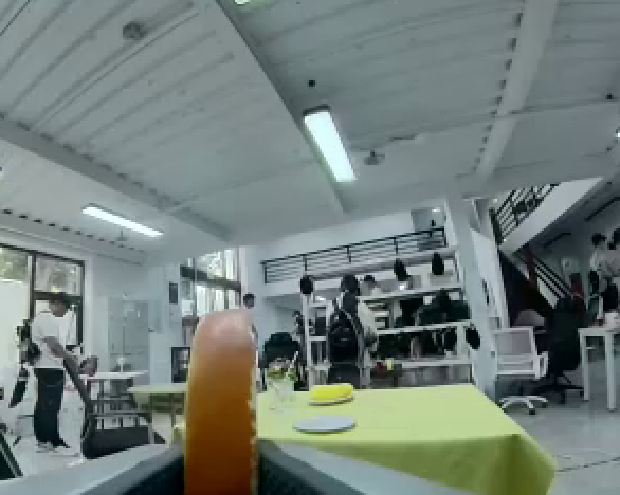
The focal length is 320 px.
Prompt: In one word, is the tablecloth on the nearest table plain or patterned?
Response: Plain

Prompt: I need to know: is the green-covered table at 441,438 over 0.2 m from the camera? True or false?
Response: True.

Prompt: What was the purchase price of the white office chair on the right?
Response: The price of the chair cannot be determined from the photo.

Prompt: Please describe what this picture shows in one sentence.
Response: The picture shows a bright indoor space with a high white ceiling, where an orange object held at the camera's edge stands before a table with a yellow-green cloth, and several people, chairs and shelves are visible in the background.

